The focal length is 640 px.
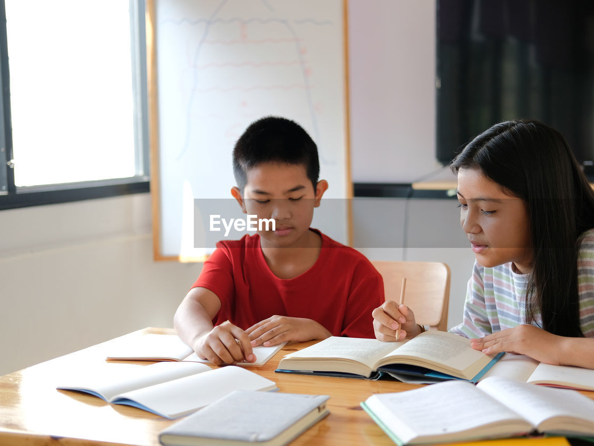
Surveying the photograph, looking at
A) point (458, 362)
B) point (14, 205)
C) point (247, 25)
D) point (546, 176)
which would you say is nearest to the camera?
point (458, 362)

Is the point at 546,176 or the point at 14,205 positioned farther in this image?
the point at 14,205

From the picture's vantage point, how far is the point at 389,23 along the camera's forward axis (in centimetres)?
274

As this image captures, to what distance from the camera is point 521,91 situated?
2.45m

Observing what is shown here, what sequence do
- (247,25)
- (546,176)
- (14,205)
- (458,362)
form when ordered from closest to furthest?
(458,362), (546,176), (14,205), (247,25)

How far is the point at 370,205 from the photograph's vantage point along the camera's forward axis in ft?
9.44

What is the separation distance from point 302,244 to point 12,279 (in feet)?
3.56

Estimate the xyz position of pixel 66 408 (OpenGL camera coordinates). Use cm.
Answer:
(-33, -27, -92)

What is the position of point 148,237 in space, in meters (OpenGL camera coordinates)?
(-0.65, -0.06, -2.81)

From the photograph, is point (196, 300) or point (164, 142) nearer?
point (196, 300)

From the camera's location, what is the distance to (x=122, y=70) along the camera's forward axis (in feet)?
9.34

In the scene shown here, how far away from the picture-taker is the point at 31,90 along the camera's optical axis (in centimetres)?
232

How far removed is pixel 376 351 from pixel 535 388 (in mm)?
309

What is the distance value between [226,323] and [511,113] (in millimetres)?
1720

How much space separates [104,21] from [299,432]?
238cm

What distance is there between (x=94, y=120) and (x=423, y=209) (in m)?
1.45

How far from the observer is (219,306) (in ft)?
4.92

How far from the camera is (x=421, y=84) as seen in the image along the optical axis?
272 centimetres

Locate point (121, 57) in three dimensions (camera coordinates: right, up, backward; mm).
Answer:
(-780, 736, -2844)

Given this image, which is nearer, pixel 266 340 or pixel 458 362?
pixel 458 362

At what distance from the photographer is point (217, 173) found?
260cm

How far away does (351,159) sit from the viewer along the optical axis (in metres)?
2.72

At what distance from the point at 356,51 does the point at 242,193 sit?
143cm
